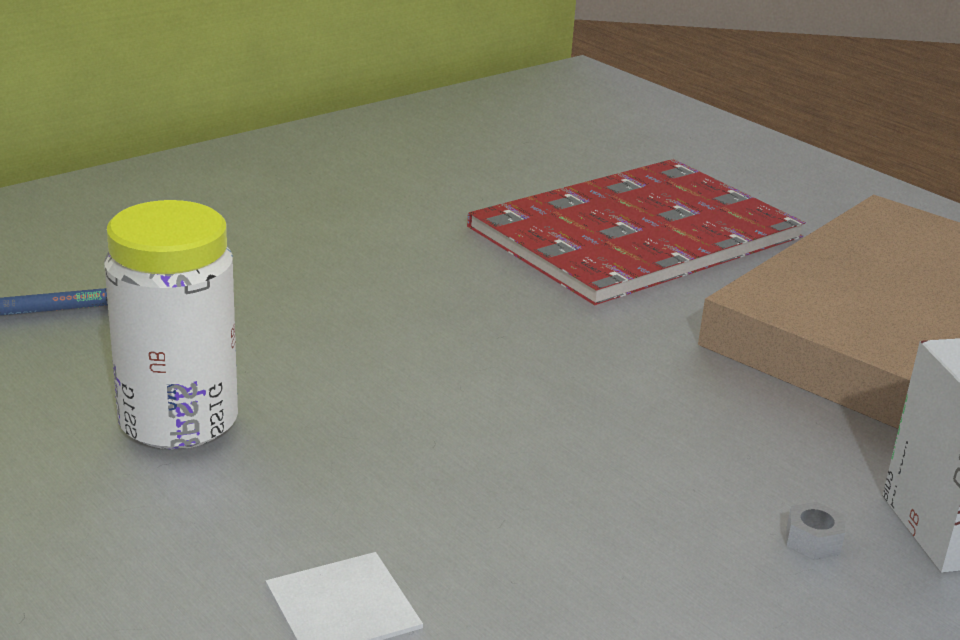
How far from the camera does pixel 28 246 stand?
2.972 feet

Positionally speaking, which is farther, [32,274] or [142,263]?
[32,274]

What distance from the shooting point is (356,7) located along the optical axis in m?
1.161

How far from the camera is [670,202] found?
99.9 cm

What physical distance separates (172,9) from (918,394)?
64.6cm

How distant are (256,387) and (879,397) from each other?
0.348 m

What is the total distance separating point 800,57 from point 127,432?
333.1 cm

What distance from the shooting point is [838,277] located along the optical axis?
85.7 centimetres

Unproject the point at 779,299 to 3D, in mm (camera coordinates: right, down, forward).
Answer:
(180, -12, 827)

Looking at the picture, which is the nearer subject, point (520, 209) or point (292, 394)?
point (292, 394)

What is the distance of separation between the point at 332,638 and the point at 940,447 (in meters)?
0.298

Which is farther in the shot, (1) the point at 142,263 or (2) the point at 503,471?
(2) the point at 503,471

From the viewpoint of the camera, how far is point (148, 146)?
3.553 ft

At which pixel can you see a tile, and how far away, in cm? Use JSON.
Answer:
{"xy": [344, 601], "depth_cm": 61.3}

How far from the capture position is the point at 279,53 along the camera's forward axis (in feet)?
3.703

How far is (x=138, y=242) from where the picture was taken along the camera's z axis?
657 millimetres

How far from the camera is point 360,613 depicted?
1.990ft

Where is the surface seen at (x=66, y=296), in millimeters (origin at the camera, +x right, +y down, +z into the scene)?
(-249, -14, 829)
